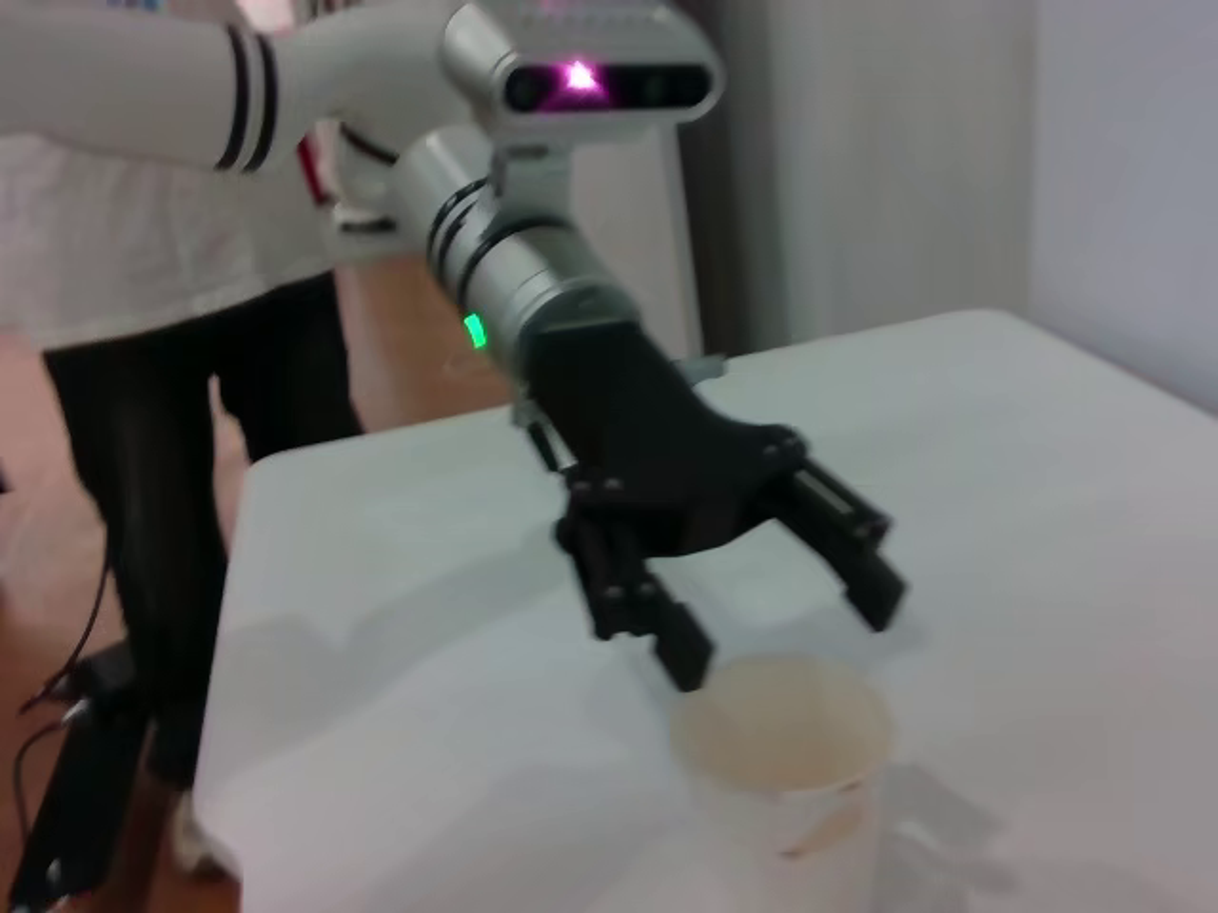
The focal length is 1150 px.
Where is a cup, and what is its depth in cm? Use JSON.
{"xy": [785, 740], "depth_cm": 40.1}
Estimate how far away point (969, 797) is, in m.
0.452
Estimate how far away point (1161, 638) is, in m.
0.530
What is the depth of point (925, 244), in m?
1.318
